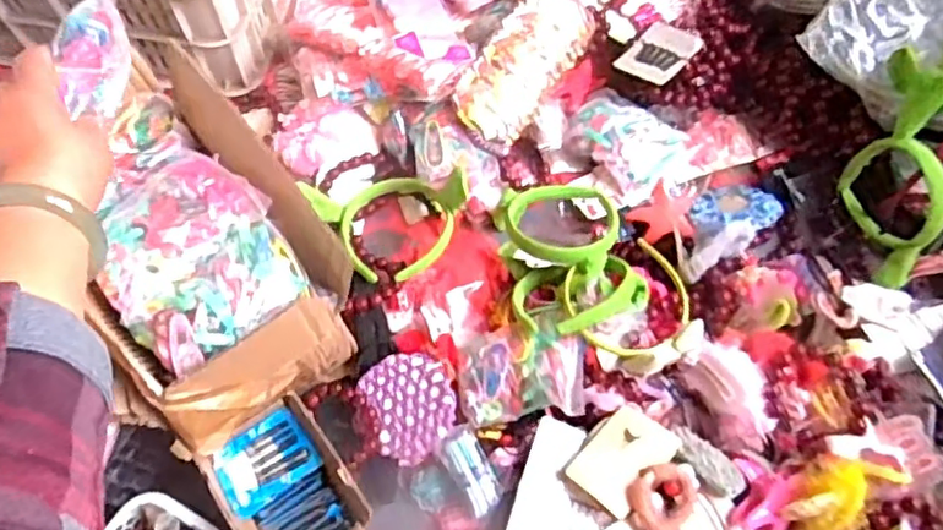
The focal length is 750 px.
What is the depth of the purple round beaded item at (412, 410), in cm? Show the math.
Opposite edges: (406, 354), (406, 467)
Physical size ≈ 10.9 cm
Apparent size = 467 - 354 = 113 px
Depth = focal length * physical size / apparent size = 750 * 10.9 / 113 = 72.3 cm
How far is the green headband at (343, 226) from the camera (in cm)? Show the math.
Opposite edges: (300, 192), (464, 178)
Physical size ≈ 17.3 cm
Apparent size = sqrt((464 - 300)^2 + (192 - 178)^2) = 165 px
Depth = focal length * physical size / apparent size = 750 * 17.3 / 165 = 78.6 cm
